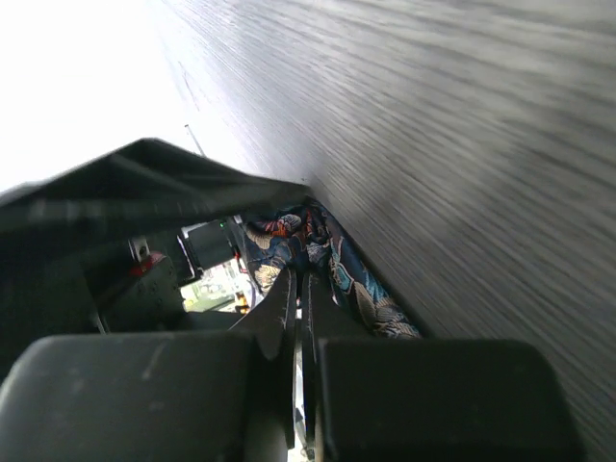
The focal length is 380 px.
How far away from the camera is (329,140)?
4.84 inches

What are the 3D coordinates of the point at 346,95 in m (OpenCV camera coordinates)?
(0.010, -0.036, 0.102)

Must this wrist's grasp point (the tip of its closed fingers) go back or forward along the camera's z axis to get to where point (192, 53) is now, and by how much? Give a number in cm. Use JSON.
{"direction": "forward", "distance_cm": 17.8}

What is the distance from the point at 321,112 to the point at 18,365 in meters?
0.104

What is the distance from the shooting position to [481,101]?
6.1 cm

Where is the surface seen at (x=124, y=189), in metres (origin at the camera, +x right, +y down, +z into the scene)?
(-0.075, -0.017, 0.151)

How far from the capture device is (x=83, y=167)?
0.455 ft

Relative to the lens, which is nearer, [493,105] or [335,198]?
[493,105]

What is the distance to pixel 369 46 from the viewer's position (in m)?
0.084

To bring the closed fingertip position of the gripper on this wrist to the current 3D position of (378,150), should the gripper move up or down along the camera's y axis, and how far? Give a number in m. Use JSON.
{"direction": "up", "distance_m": 0.039}

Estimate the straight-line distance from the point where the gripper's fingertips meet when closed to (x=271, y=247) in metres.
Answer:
0.017

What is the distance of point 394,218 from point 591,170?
0.185 ft

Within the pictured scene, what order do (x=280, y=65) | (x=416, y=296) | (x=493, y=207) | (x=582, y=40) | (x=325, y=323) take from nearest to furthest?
1. (x=582, y=40)
2. (x=493, y=207)
3. (x=325, y=323)
4. (x=416, y=296)
5. (x=280, y=65)

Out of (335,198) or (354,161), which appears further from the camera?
(335,198)

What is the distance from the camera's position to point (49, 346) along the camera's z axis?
0.111 ft

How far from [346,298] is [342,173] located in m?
0.043

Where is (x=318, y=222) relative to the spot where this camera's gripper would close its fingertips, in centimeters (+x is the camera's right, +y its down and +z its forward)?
(0.6, -2.1, 0.3)

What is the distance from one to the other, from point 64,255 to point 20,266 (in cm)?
1.1

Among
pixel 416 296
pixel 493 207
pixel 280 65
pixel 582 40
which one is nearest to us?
pixel 582 40

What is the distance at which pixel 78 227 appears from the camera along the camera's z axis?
0.117 metres

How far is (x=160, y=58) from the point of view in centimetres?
64.9

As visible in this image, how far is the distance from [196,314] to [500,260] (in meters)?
0.179

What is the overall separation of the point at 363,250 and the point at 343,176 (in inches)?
1.09

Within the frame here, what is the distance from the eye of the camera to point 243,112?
0.226 metres

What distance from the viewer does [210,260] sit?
0.526 m

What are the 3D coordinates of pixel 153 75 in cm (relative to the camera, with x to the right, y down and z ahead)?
(-27.6, -27.4, 66.1)

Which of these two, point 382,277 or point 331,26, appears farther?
point 382,277
